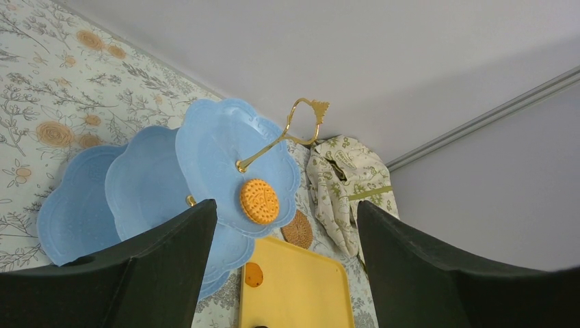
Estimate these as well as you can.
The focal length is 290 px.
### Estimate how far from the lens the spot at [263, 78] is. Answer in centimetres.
68.2 cm.

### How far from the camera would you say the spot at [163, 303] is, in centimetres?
8.8 cm.

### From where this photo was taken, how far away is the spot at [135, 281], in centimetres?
7.2 cm.

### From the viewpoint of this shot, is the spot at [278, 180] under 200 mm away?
No.

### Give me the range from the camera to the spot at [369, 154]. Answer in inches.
37.0 in.

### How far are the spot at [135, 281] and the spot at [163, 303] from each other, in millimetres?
21 mm.

